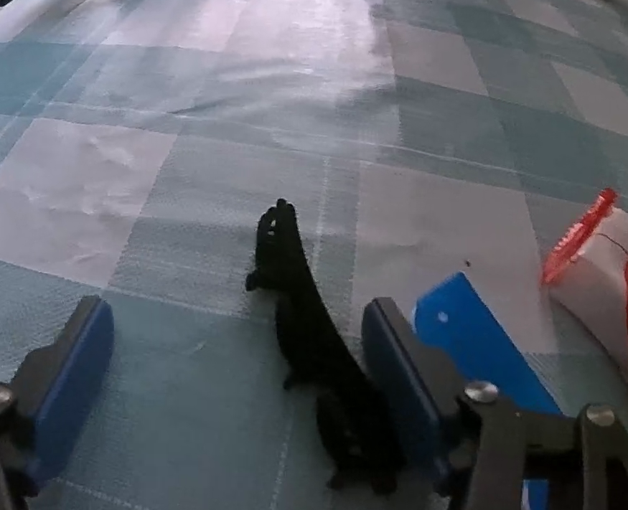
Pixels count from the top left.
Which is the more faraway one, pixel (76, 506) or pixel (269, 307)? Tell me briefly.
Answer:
Of pixel (76, 506) and pixel (269, 307), the one farther from the camera is pixel (269, 307).
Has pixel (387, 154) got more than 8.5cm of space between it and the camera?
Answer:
Yes.
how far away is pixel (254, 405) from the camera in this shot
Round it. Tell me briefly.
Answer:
Pixel (254, 405) sits 11cm from the camera.
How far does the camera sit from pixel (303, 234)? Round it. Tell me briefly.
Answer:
From where the picture was taken, pixel (303, 234) is about 15cm away.
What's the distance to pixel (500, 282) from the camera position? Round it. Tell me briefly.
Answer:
Pixel (500, 282) appears at a camera distance of 15cm.
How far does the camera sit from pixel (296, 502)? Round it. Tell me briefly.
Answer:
Pixel (296, 502) appears at a camera distance of 10cm.
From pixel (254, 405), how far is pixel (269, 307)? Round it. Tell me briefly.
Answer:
Pixel (254, 405) and pixel (269, 307) sit about 3cm from each other.
